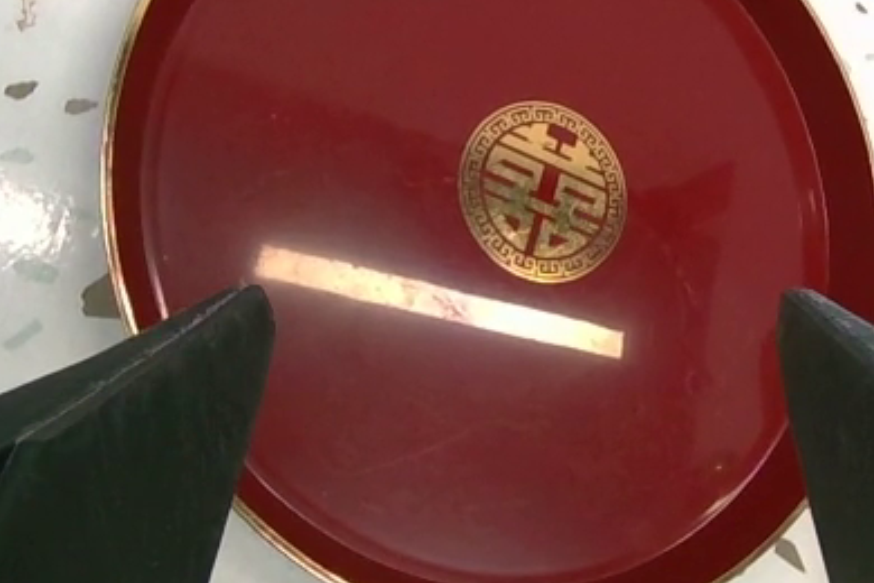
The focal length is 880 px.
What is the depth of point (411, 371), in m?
0.294
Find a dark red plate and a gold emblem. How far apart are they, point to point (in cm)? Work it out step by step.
Dark red plate: at (469, 86), depth ≈ 33.0 cm
Gold emblem: at (543, 182), depth ≈ 33.4 cm
Gap in the image plane ≈ 4.6 cm
Depth gap = 33.4 - 33.0 = 0.4 cm
Straight-line distance = √(gap in the image plane² + depth gap²) = √(4.6² + 0.4²) = 4.6 cm
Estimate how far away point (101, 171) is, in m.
0.246
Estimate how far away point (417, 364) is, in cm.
29.6
